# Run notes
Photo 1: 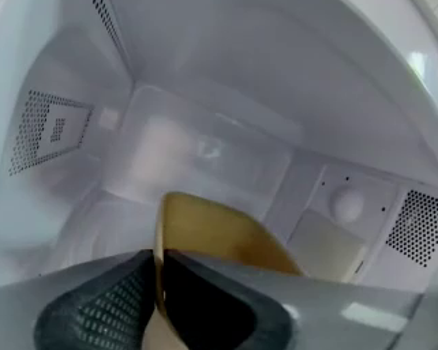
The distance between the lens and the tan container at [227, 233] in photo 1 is 0.209 m.
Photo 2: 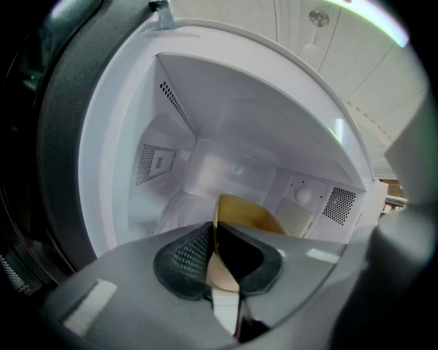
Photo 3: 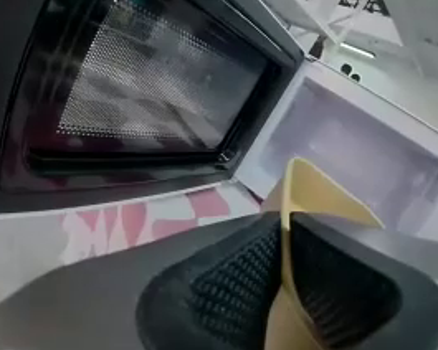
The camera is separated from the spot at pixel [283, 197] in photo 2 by 0.257 m.
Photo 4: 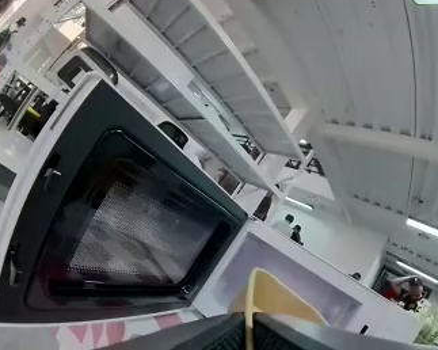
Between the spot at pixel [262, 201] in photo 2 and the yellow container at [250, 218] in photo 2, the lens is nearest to the yellow container at [250, 218] in photo 2.
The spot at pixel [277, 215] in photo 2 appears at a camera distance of 0.251 m.
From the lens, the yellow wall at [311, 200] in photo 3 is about 0.209 m away.
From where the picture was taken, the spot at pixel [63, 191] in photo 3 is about 0.201 m away.
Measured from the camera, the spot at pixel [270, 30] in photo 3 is 0.230 m away.
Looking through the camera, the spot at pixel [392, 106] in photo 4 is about 1.719 m away.
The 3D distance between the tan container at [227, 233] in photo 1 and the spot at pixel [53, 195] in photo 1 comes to 0.168 m.
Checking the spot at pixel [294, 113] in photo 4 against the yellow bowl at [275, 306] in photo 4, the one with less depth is the yellow bowl at [275, 306] in photo 4.
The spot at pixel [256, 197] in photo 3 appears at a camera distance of 0.446 m.
